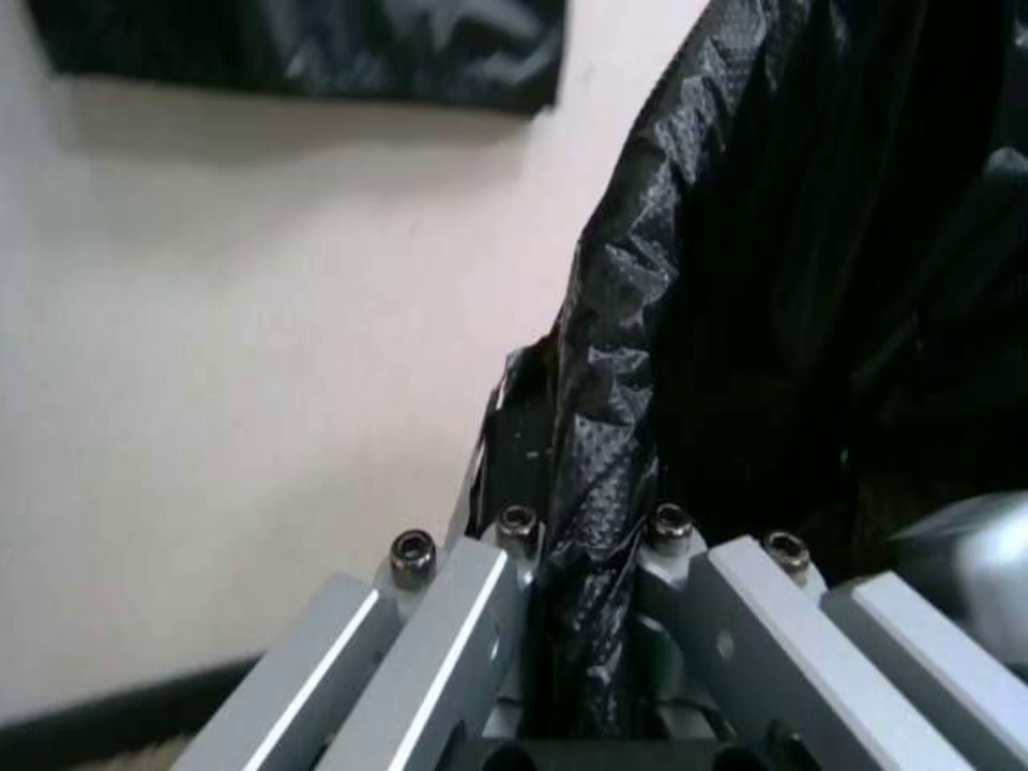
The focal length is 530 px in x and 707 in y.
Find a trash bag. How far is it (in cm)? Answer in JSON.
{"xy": [477, 51], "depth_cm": 32.6}
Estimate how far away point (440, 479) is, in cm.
45.7
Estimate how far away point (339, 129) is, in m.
0.328
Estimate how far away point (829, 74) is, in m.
0.133
